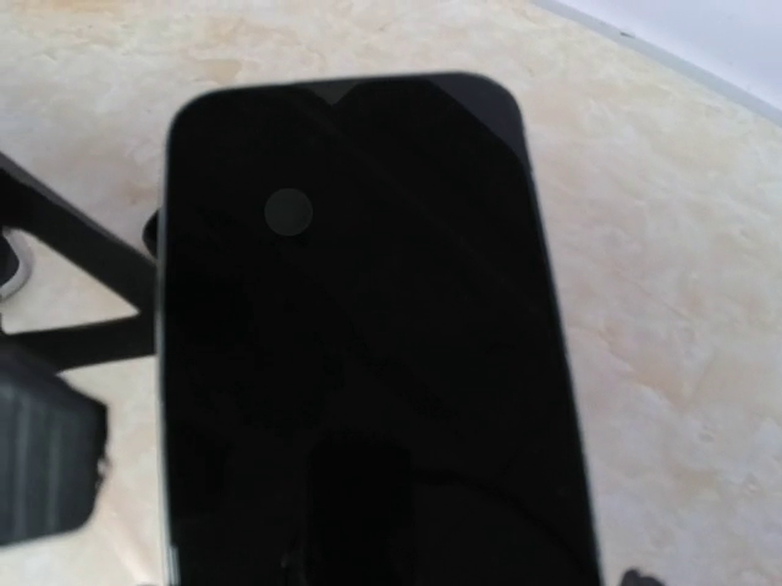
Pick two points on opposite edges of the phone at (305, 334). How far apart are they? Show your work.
Real size ≈ 6.8 cm
Edge pixels: (160, 339), (560, 328)
Size in pixels = sqrt((560 - 160)^2 + (339 - 328)^2) = 400 px
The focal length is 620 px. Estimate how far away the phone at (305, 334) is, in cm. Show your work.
Distance from the camera = focal length * real size / size in pixels = 620 * 6.8 / 400 = 10.5 cm
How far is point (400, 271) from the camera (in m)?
0.107
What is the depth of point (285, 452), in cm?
9.7
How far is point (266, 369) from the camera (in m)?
0.101
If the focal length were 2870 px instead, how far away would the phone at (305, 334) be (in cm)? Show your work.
Distance from the camera = focal length * real size / size in pixels = 2870 * 6.8 / 400 = 48.8 cm
